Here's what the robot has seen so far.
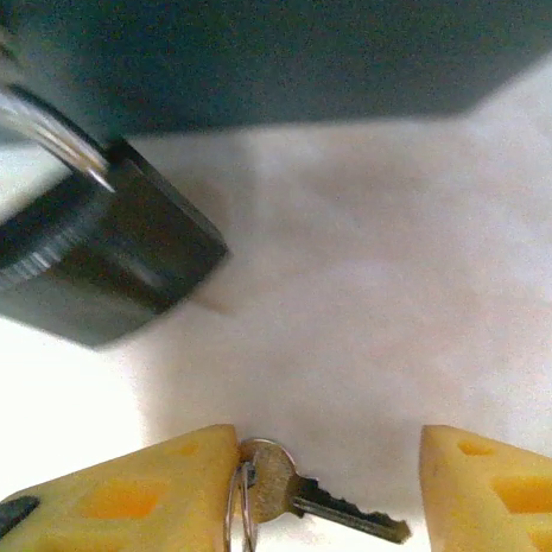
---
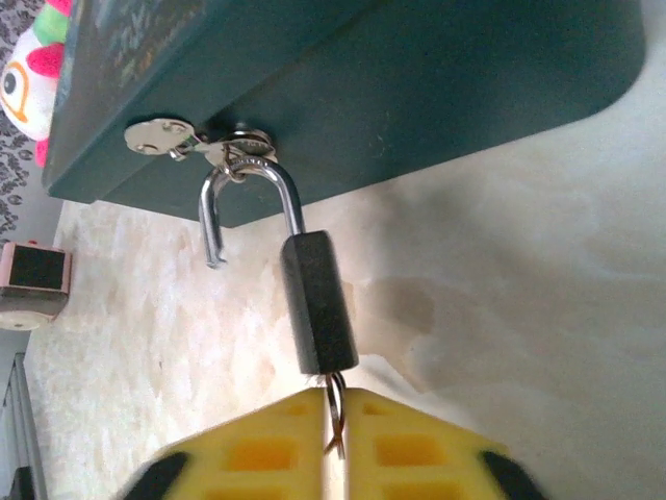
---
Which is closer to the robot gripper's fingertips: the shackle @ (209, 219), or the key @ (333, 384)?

the key

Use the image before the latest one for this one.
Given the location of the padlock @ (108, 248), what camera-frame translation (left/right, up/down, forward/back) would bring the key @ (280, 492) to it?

left: 2.2cm, up: 5.0cm, back: 3.1cm

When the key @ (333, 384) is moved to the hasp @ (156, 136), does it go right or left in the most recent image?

left

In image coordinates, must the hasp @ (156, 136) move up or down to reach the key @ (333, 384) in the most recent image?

down

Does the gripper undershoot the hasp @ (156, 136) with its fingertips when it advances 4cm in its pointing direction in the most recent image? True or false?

false

